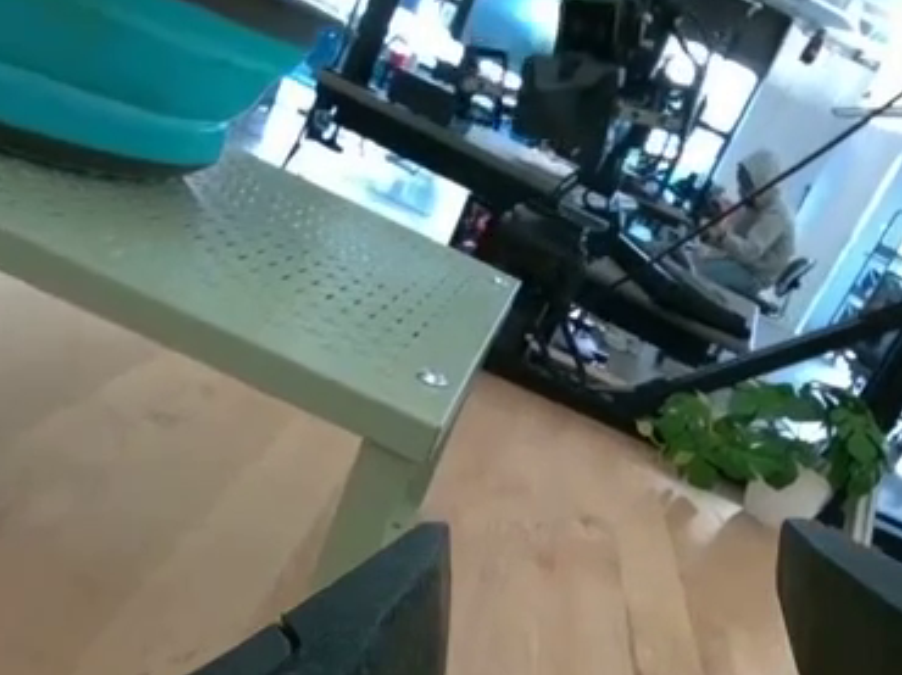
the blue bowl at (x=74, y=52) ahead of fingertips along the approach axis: 15.7 centimeters.
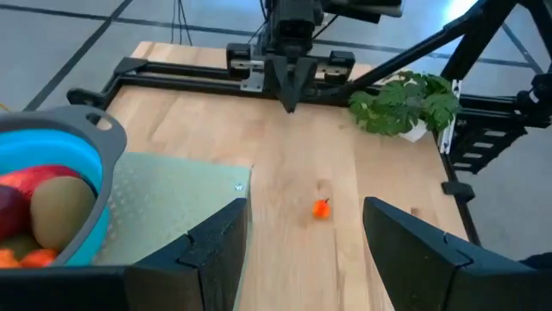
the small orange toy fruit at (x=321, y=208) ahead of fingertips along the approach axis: 32.1 centimeters.
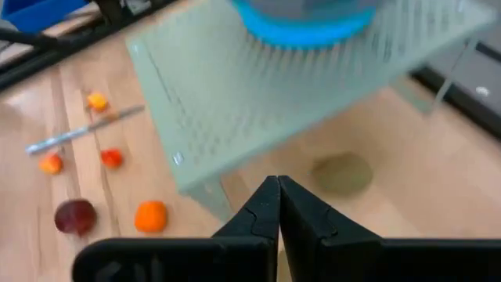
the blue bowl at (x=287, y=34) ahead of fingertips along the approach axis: 15.1 centimeters.
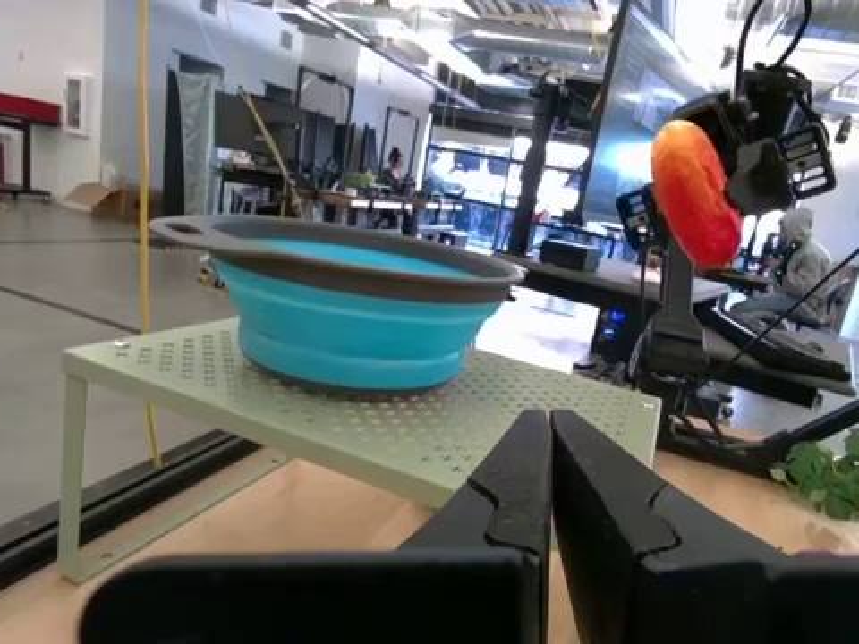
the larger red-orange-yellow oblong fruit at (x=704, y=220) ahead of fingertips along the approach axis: 34.1 centimeters.
